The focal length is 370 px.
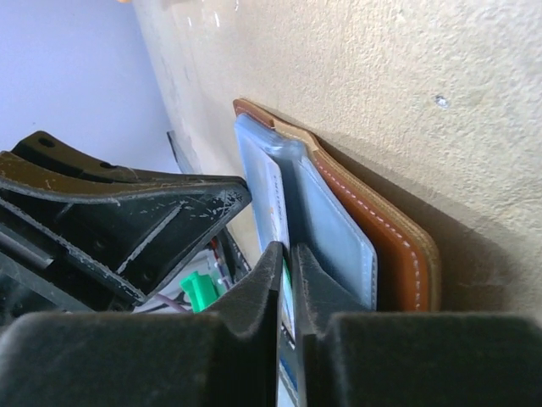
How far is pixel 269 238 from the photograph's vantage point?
170 millimetres

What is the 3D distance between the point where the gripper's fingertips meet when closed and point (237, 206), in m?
0.054

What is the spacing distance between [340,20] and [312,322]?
0.238 feet

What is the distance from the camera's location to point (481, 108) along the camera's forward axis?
61mm

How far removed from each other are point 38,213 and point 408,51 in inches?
7.00

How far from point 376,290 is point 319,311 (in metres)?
0.023

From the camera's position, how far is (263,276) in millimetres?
102

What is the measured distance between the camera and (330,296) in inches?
3.41

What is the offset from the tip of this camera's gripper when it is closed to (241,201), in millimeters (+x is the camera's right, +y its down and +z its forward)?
(-22, -19, 44)

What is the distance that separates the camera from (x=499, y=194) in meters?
0.063

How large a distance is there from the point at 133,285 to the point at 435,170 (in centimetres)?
16.7

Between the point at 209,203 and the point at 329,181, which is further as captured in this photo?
the point at 209,203

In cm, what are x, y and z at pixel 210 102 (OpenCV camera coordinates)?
(-4.4, -7.5, 27.5)

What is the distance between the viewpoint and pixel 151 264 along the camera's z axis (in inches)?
7.96

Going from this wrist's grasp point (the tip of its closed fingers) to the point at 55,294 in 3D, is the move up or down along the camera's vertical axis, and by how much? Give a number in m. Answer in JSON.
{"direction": "down", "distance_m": 0.027}

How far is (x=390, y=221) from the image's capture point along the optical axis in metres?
0.086

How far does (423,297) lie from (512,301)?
0.018 meters

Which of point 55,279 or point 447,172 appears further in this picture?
point 55,279

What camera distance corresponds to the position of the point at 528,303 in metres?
0.065

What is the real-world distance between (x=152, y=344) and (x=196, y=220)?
16.6cm

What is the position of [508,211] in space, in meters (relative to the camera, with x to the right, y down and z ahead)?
(0.042, 0.001, 0.063)

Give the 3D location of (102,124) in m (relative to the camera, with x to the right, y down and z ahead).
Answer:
(-0.304, -0.143, 0.683)

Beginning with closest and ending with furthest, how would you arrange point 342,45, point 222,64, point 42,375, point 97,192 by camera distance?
1. point 42,375
2. point 342,45
3. point 97,192
4. point 222,64

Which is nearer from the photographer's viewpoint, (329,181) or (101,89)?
(329,181)

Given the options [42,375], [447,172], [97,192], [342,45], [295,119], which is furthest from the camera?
[97,192]

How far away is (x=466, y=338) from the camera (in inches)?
1.22

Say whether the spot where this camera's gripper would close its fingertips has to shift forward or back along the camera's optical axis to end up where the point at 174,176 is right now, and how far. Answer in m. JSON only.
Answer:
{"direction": "forward", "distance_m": 0.051}
